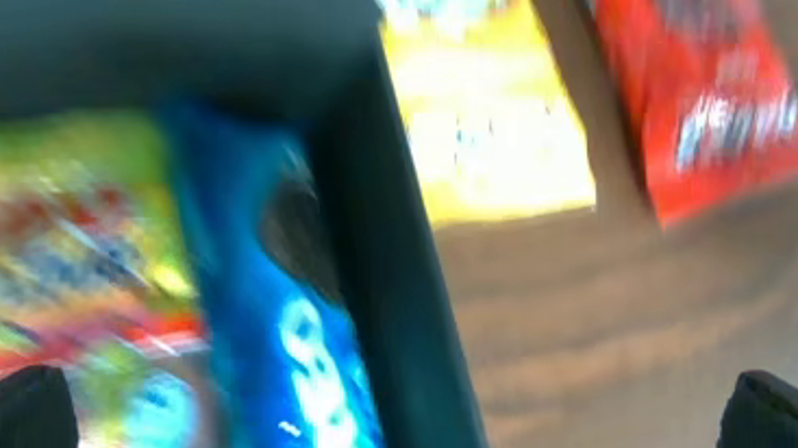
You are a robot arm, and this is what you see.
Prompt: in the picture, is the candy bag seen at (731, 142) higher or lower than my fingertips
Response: higher

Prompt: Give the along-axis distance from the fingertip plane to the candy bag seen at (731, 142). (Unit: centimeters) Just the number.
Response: 23.0

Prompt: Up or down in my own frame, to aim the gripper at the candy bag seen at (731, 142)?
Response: down

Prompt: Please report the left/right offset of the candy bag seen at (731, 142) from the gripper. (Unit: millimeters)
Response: 160 right

